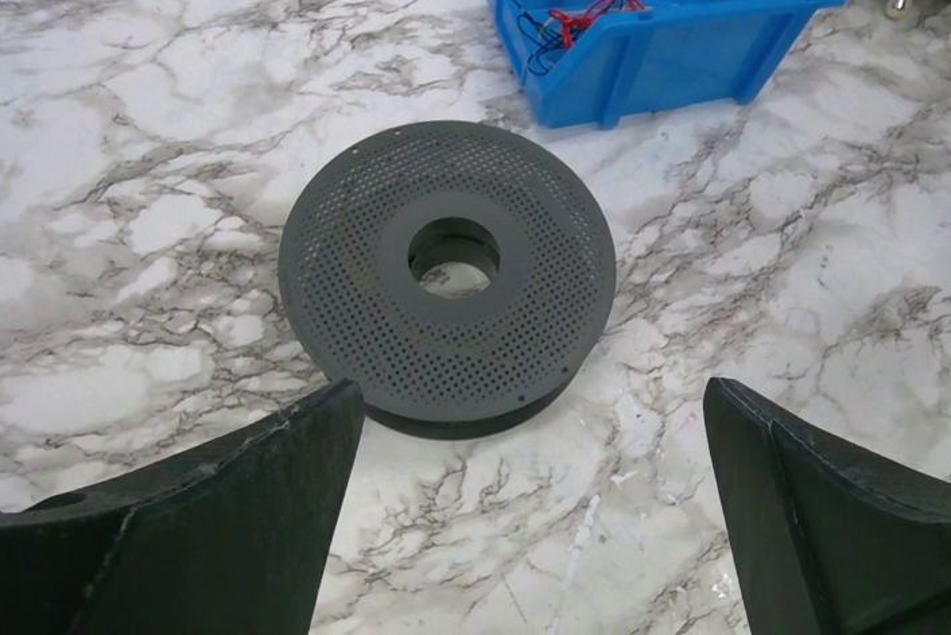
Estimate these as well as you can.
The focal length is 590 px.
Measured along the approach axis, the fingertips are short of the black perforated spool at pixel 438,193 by 0.212 m.
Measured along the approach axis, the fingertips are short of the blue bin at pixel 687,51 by 0.356 m.
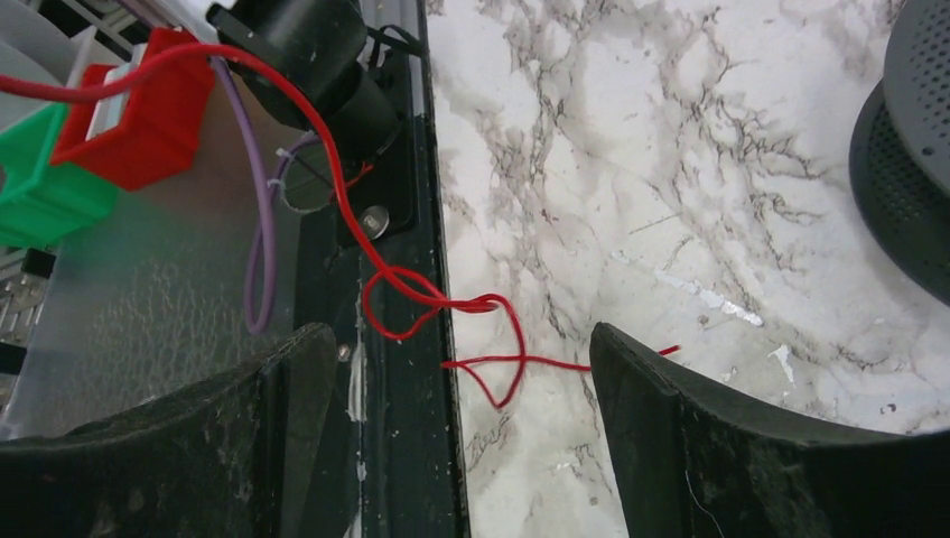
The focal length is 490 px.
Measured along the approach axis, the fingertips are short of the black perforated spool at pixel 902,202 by 0.096 m.
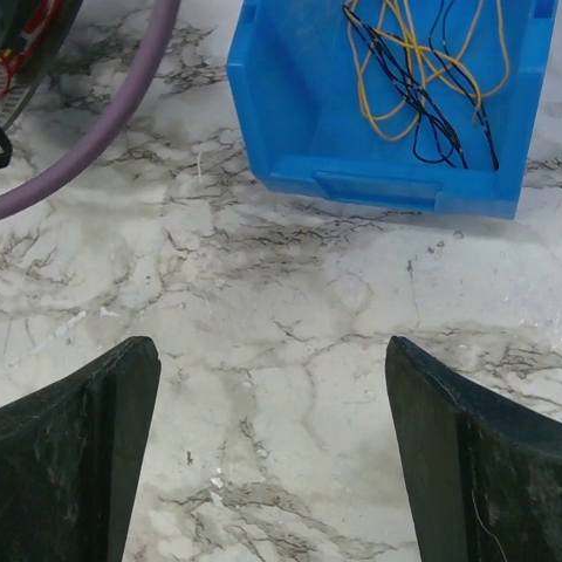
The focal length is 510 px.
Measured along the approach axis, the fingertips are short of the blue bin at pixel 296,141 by 0.204 m.
